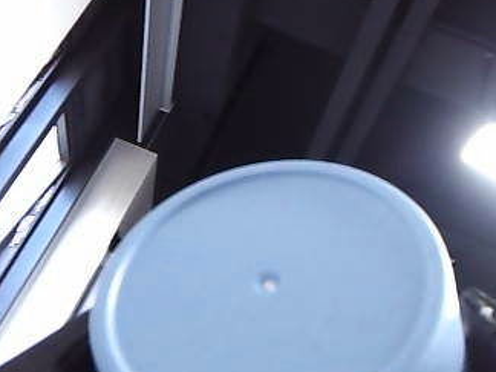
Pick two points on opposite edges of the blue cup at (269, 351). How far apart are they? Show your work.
Real size ≈ 5.4 cm
Endpoints: (92, 351), (464, 351)
Apparent size = 464 − 92 = 372 px
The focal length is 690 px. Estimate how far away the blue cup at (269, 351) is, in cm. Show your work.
Distance = focal length × real size ÷ apparent size = 690 × 5.4 ÷ 372 = 10.0 cm
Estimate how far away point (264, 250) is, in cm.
10.8
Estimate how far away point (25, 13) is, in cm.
150.5
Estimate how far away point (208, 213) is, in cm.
11.5
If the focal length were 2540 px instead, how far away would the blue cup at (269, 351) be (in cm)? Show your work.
Distance = focal length × real size ÷ apparent size = 2540 × 5.4 ÷ 372 = 36.9 cm
